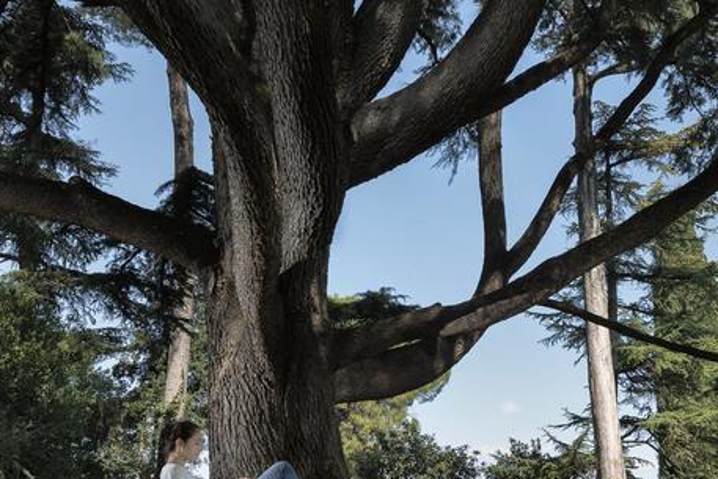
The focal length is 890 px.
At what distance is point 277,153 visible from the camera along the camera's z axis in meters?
5.90

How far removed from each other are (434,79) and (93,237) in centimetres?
506

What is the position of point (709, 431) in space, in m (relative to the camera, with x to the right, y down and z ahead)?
(7.77, 4.25, 18.76)

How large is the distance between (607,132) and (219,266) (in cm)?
405

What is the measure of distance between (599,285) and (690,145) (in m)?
4.19

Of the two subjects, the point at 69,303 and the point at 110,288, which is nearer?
the point at 110,288

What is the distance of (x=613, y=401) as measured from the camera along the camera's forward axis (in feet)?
50.4

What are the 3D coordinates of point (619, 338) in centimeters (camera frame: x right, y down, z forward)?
(563, 213, 1854)

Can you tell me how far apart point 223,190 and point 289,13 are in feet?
9.50

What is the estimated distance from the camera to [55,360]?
21.1m

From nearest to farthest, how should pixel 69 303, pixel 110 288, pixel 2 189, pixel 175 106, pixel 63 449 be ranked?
pixel 2 189 → pixel 110 288 → pixel 69 303 → pixel 175 106 → pixel 63 449

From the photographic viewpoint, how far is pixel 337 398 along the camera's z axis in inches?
303

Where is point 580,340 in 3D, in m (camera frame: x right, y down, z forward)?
(4.31, 1.95, 16.77)

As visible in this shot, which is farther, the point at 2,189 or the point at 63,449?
the point at 63,449

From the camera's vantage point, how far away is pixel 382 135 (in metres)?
7.00

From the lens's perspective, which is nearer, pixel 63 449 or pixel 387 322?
pixel 387 322

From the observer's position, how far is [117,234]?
7.83 metres

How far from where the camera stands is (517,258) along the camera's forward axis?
860 centimetres

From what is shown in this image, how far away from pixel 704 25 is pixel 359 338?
5041mm

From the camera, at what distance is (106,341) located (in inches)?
626

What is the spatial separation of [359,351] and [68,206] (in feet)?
8.67

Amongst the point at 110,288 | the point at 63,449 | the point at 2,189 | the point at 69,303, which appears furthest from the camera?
the point at 63,449

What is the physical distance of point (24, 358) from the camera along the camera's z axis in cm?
2076
